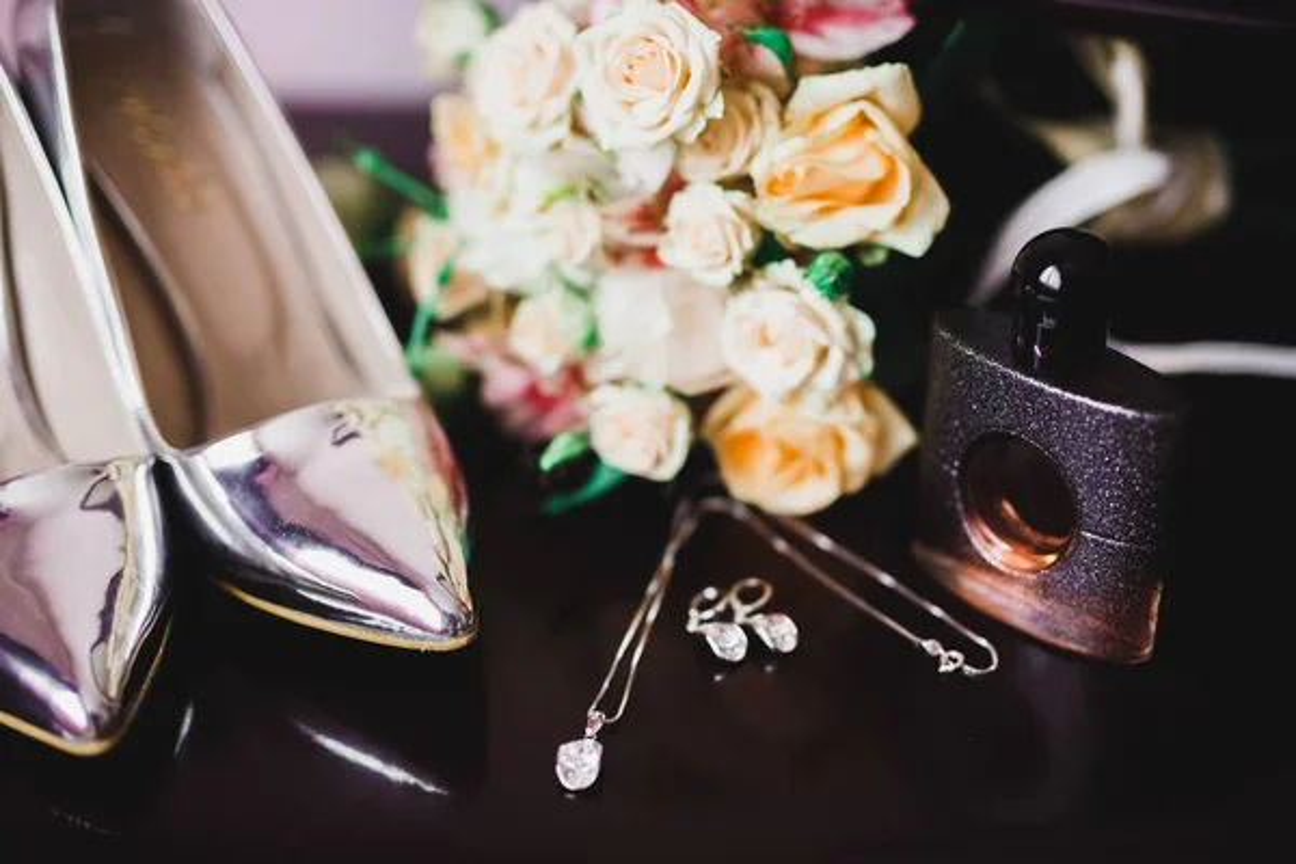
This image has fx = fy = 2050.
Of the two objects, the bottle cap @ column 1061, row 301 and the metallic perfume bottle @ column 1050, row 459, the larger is the metallic perfume bottle.
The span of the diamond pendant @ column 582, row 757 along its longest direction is 2.1 cm.
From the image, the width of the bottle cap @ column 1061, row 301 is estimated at 2.3 cm.
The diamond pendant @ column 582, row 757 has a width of 1.2 cm.
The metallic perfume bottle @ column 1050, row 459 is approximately 6.5 cm in width.
